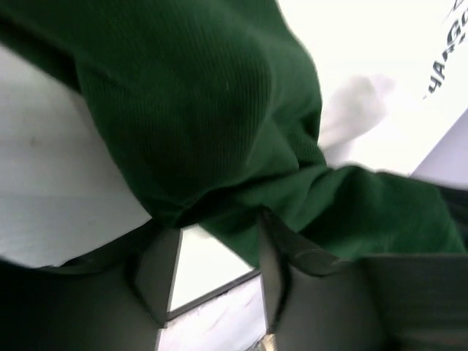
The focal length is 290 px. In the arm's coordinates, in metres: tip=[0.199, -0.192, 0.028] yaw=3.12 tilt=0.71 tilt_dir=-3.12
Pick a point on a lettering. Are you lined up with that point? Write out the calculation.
Lettering: pixel (450, 44)
Where the gripper would land if lowered straight down: (218, 210)
Gap right in the image ≈ 0.269 m
Gap up in the image ≈ 0.009 m
Image right, in the arm's axes = (cos(yaw), sin(yaw)) = (cos(3.12), sin(3.12)) = (-1.000, 0.022)
Image up, in the arm's axes = (-sin(yaw), cos(yaw)) = (-0.022, -1.000)
Move = gap right × image right + gap up × image up = 0.269 × (-1.000, 0.022) + 0.009 × (-0.022, -1.000) = (-0.269, -0.003) m
Goal = tip + move = (0.199, -0.192) + (-0.269, -0.003) = (-0.070, -0.195) m
Distance to move = √((-0.269)² + (-0.003)²) = 0.269 m
Lined up (within 0.02 m)? 0.269 ≥ 0.02, so no
